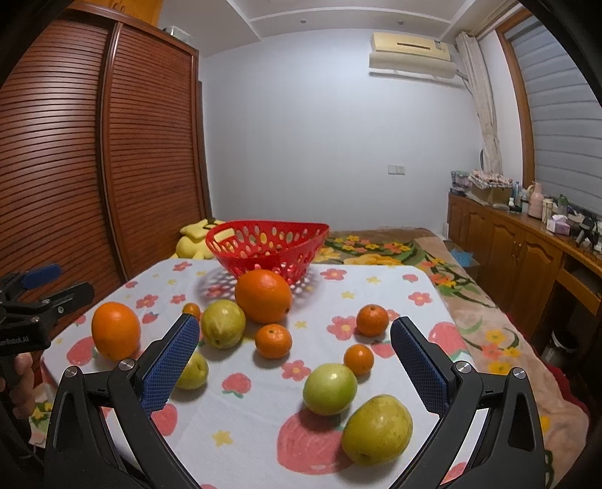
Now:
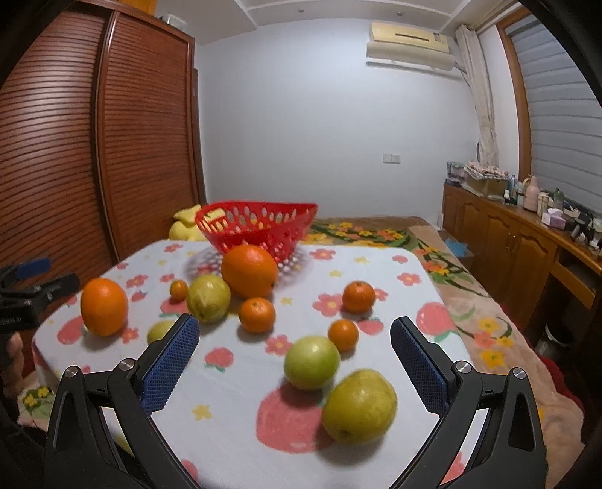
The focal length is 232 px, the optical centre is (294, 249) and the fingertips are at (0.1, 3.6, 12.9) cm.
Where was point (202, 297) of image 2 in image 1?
[217, 324]
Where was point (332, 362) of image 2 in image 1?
[350, 389]
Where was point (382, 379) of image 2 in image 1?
[399, 405]
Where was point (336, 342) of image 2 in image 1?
[352, 367]
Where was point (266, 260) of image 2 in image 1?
[280, 285]
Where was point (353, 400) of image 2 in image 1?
[373, 427]
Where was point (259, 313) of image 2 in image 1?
[276, 340]
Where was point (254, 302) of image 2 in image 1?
[271, 329]
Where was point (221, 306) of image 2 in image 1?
[236, 332]
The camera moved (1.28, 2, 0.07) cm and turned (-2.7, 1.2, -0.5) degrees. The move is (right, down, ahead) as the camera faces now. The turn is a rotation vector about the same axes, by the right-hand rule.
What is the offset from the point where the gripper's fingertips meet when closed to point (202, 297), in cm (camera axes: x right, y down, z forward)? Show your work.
In image 1: (217, 324)
Lens distortion: too large to triangulate
Estimated depth ≈ 27.2 cm
Right of the camera ≈ -11.6 cm
Down from the camera ≈ 6.0 cm
From the fingertips = (right, down, depth) - fingertips = (-11.6, 6.0, 27.2) - (0.1, 3.6, 12.9) = (-11.7, 2.4, 14.3) cm
Would closing now pinch that exact spot? no
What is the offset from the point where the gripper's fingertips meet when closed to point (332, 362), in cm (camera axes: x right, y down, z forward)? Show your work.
In image 1: (350, 389)
Lens distortion: too large to triangulate
Estimated depth ≈ 18.8 cm
Right of the camera ≈ 3.4 cm
Down from the camera ≈ 10.1 cm
From the fingertips = (right, down, depth) - fingertips = (3.4, 10.1, 18.8) - (0.1, 3.6, 12.9) = (3.3, 6.5, 5.9) cm
Would closing now pinch that exact spot? no
